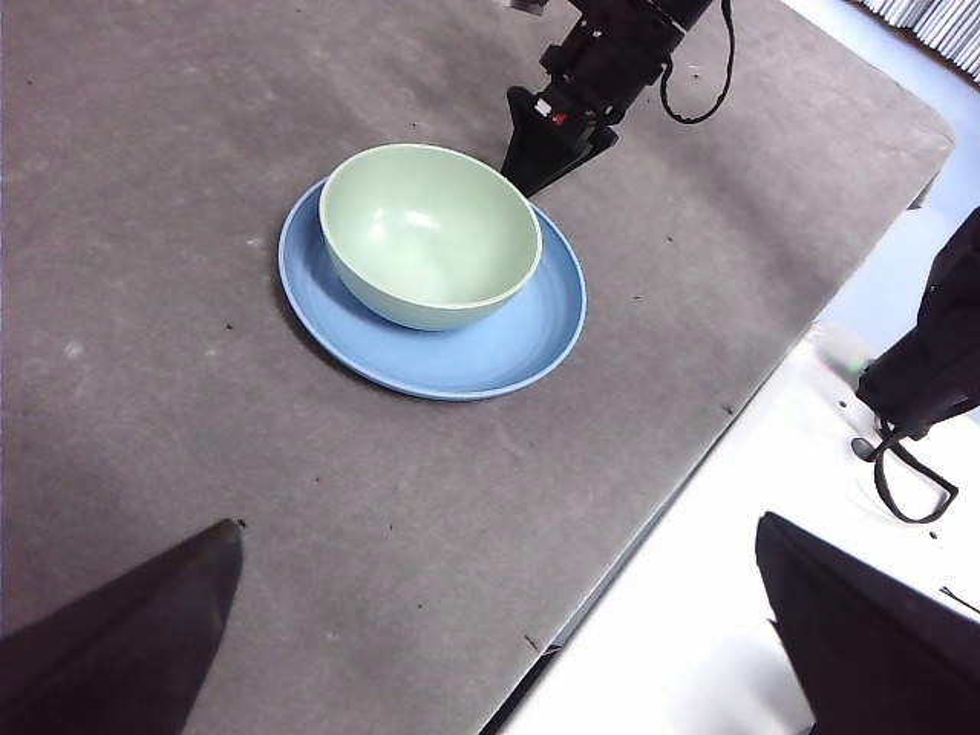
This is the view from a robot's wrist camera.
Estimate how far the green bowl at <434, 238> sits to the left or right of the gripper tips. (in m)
Left 0.048 meters.

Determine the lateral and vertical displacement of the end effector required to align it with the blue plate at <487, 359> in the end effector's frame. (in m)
Left 0.010 meters, down 0.080 meters.

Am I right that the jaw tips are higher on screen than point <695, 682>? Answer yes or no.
Yes.

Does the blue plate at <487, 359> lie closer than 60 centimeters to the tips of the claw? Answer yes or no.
Yes.

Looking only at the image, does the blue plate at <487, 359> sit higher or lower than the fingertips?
Higher.

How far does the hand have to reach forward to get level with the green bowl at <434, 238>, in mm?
384 millimeters.

